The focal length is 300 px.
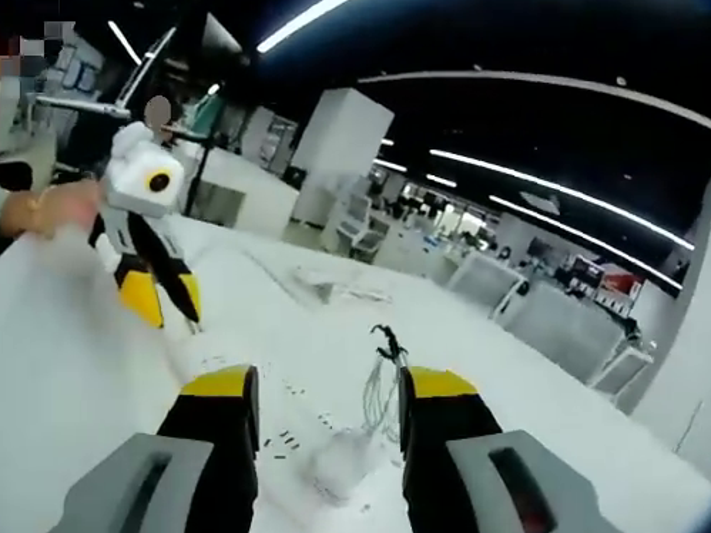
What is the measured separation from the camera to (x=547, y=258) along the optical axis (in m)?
4.056

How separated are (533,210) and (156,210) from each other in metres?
5.127

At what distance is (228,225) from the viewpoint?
201.4 centimetres

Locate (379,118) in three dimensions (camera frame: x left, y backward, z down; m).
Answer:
(-0.453, -4.733, -2.517)

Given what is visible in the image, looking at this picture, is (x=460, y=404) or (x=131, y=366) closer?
(x=460, y=404)

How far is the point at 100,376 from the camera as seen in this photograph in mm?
164

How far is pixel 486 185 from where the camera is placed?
466.9 centimetres

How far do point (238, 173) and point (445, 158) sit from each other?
3839mm

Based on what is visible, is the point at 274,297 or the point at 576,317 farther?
the point at 576,317

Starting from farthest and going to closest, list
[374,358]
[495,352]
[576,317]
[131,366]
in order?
[576,317]
[495,352]
[374,358]
[131,366]

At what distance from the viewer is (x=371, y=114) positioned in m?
4.622

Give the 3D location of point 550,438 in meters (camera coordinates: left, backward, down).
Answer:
(-0.310, -0.343, 0.275)

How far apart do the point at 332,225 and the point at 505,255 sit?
264.2cm

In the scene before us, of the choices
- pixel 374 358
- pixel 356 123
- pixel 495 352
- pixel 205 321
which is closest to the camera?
pixel 205 321

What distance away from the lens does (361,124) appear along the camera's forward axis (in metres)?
4.610

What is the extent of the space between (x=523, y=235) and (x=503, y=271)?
3246 mm

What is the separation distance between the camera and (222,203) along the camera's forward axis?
1.935 metres

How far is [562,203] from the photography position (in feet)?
12.914

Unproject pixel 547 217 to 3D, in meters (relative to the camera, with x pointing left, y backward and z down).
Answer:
(-3.127, -4.113, -0.713)

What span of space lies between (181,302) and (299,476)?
18.1 cm

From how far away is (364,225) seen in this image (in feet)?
11.015

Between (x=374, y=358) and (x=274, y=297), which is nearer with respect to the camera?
(x=374, y=358)

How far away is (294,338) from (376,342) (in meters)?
0.144
